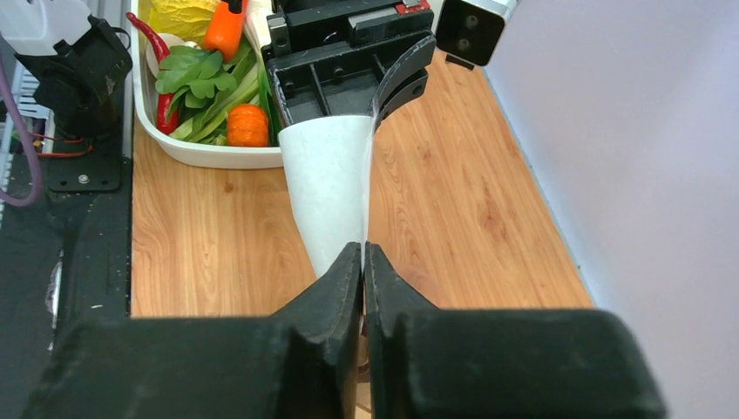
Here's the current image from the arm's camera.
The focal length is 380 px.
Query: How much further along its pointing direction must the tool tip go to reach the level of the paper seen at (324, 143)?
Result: Looks like 3.9 cm.
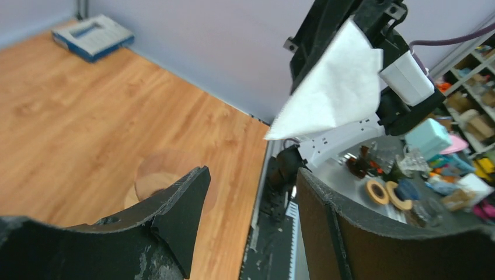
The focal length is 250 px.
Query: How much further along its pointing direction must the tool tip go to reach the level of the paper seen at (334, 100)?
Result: Looks like 7.5 cm.
